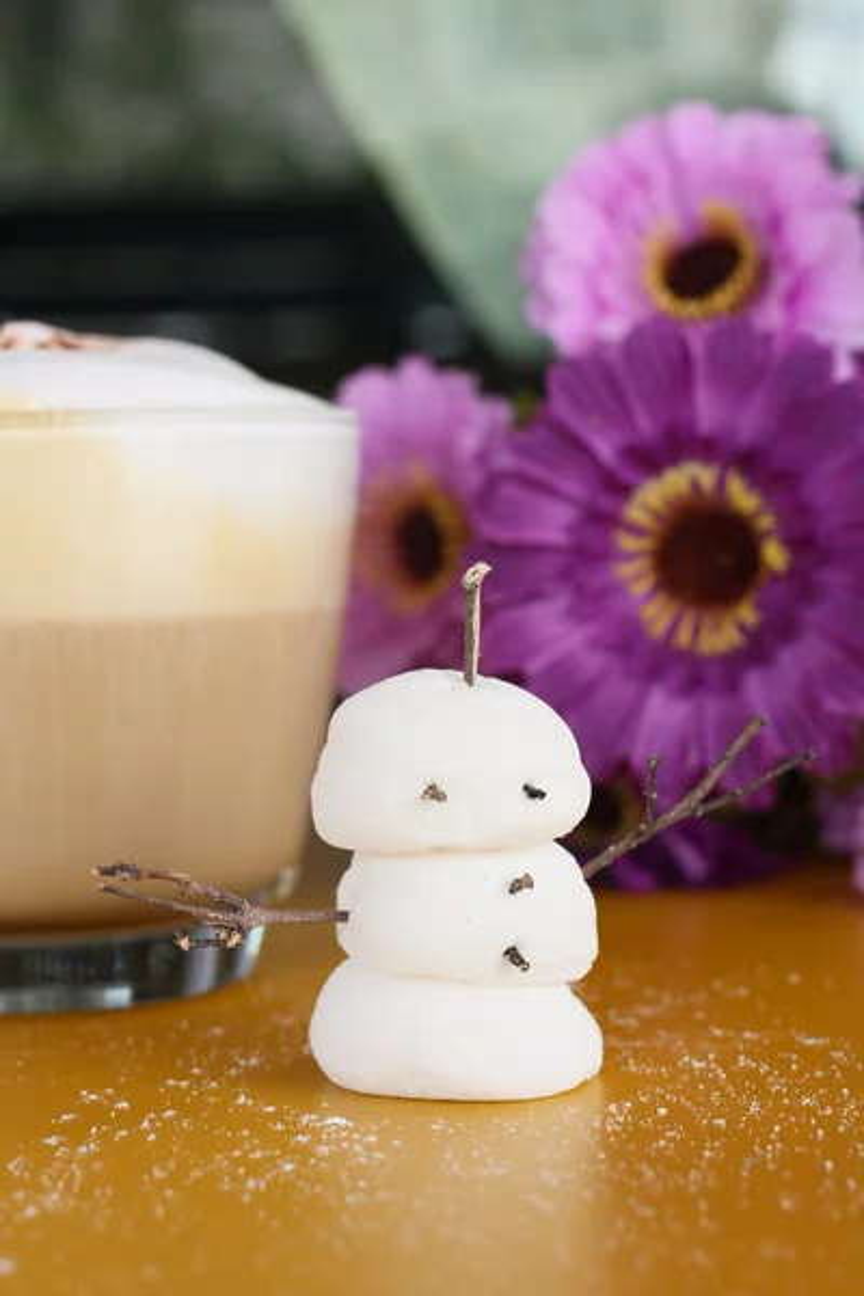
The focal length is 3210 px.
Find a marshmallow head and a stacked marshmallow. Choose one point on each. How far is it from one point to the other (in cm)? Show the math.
Marshmallow head: at (448, 767), depth ≈ 38.1 cm
Stacked marshmallow: at (456, 895), depth ≈ 38.3 cm
Difference in the image plane ≈ 1.5 cm
Depth difference = 38.3 - 38.1 = 0.2 cm
Total distance = √(difference in the image plane² + depth difference²) = √(1.5² + 0.2²) = 1.5 cm
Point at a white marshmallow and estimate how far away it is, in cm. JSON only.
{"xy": [450, 1037], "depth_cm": 38.2}
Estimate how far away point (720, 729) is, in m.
0.49
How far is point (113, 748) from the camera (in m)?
0.43
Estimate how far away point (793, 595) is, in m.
0.49
